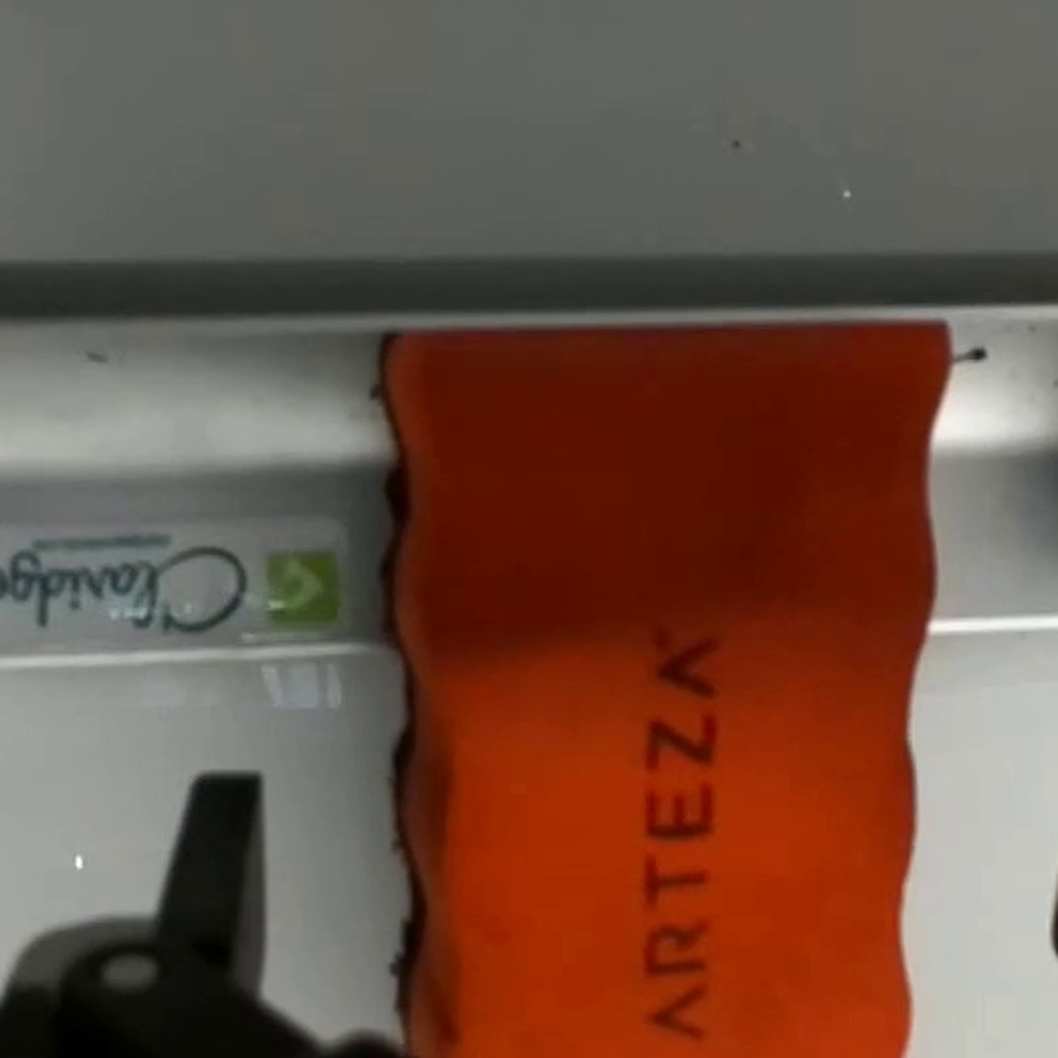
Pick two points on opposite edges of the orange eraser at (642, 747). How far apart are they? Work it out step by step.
Real span ≈ 5.3 cm
Endpoints: (408, 751), (909, 743)
Apparent span = √((909 − 408)² + (751 − 743)²) = 501 px
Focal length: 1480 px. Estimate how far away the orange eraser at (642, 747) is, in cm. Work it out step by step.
Distance = focal length × real span / apparent span = 1480 × 5.3 / 501 = 15.7 cm
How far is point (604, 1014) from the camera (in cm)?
15.9
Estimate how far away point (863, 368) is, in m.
0.148
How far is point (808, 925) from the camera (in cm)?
16.0
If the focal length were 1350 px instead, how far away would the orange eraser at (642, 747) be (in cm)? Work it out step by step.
Distance = focal length × real span / apparent span = 1350 × 5.3 / 501 = 14.3 cm
